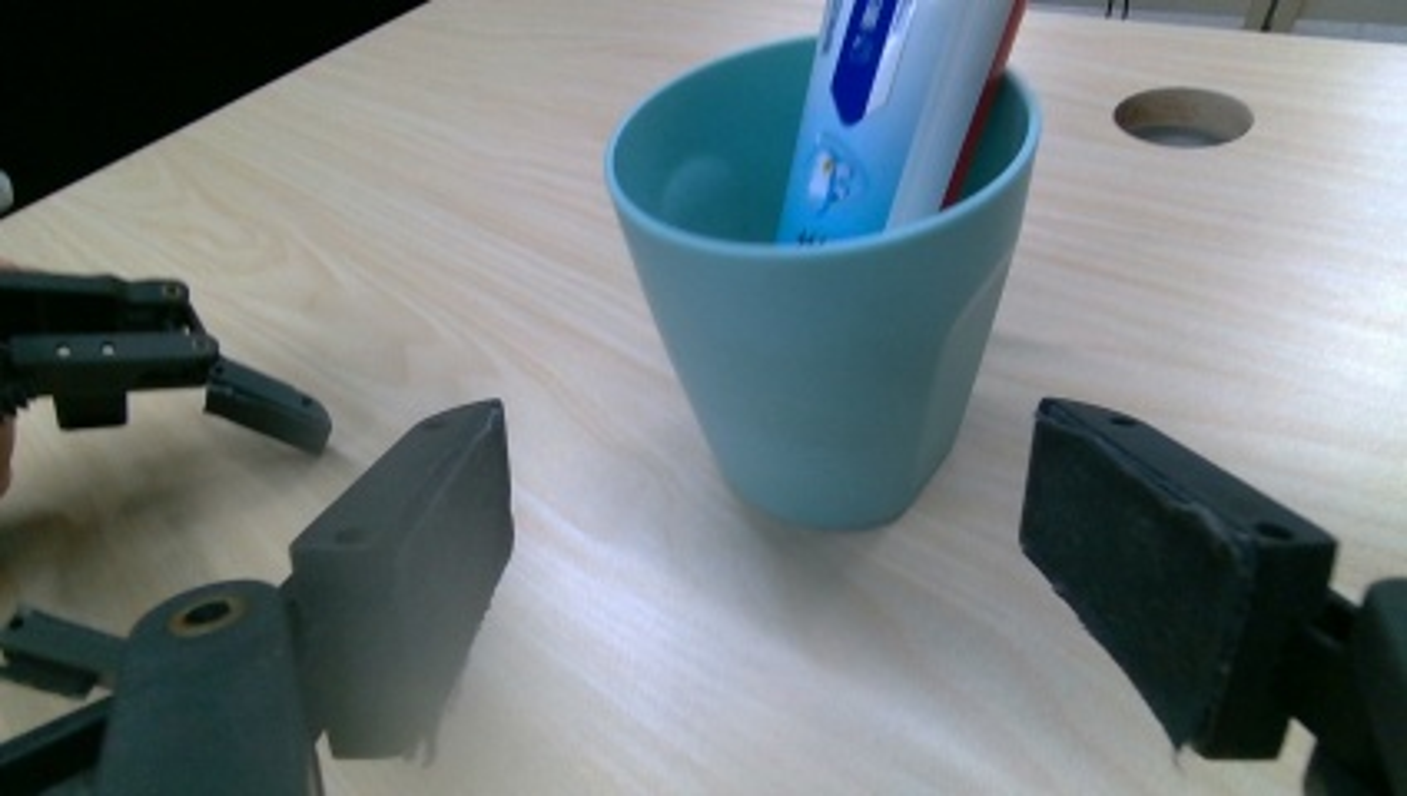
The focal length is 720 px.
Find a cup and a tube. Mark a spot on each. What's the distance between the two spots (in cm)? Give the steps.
Cup: at (831, 313), depth ≈ 12.7 cm
Tube: at (904, 101), depth ≈ 13.8 cm
Offset across the image ≈ 4.5 cm
Depth offset = 13.8 - 12.7 = 1.1 cm
Straight-line distance = √(offset across the image² + depth offset²) = √(4.5² + 1.1²) = 4.6 cm
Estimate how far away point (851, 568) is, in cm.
18.8
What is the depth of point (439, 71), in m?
0.476
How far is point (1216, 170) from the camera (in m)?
0.272
